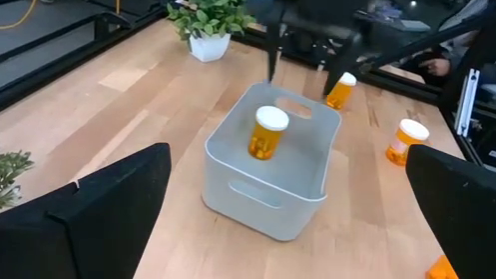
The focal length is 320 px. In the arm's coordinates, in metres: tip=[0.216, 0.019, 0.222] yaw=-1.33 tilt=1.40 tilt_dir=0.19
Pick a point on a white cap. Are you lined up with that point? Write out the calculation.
White cap: pixel (272, 119)
Spot straight below the gripper: below the image
Error right in the image ≈ 0.064 m
Error up in the image ≈ 0.282 m
Image right, in the arm's axes = (cos(yaw), sin(yaw)) = (cos(-1.33), sin(-1.33)) = (0.238, -0.971)
Image up, in the arm's axes = (-sin(yaw), cos(yaw)) = (0.971, 0.238)
Move = error right * image right + error up * image up = 0.064 * (0.238, -0.971) + 0.282 * (0.971, 0.238) = (0.289, 0.005) m
Goal = tip + move = (0.216, 0.019) + (0.289, 0.005) = (0.505, 0.024) m
Distance to move = sqrt(0.289^2 + 0.005^2) = 0.289 m
Lined up (within 0.02 m)? 0.289 >= 0.02, so no
